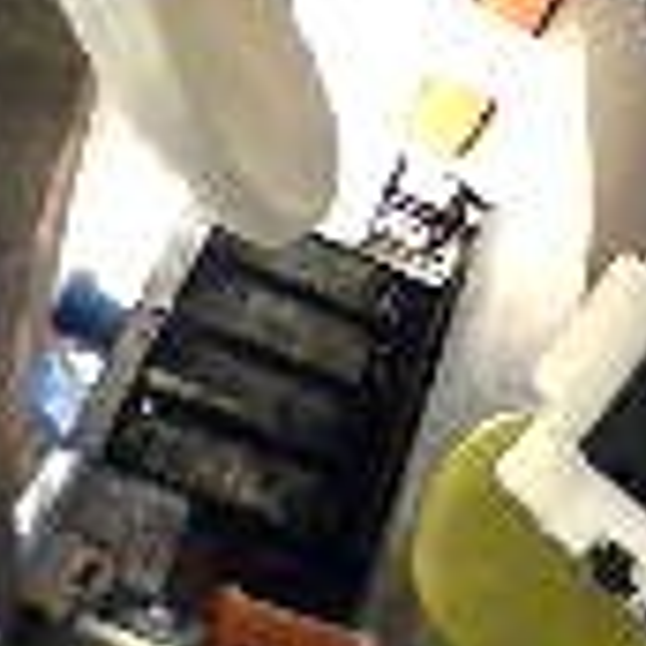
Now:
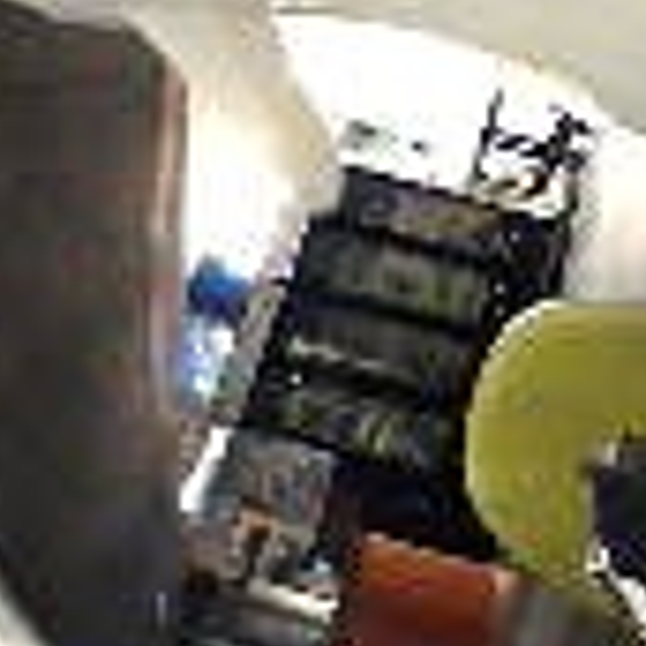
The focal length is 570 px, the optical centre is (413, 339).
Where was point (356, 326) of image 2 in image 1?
[231, 368]
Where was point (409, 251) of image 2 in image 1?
[293, 298]
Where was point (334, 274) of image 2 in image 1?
[213, 310]
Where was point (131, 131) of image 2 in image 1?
[31, 132]
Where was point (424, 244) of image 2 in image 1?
[310, 292]
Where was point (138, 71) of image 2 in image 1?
[52, 69]
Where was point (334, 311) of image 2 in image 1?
[210, 349]
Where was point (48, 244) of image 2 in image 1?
out of view
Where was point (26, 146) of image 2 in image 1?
out of view
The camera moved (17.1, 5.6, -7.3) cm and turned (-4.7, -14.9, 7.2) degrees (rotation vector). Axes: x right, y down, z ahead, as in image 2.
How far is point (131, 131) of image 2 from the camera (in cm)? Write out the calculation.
In image 1: (31, 132)
Lens distortion: too large to triangulate
Depth ≈ 232.8 cm
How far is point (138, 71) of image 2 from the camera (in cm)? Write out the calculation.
In image 1: (52, 69)
Lens distortion: too large to triangulate
Depth ≈ 222.6 cm
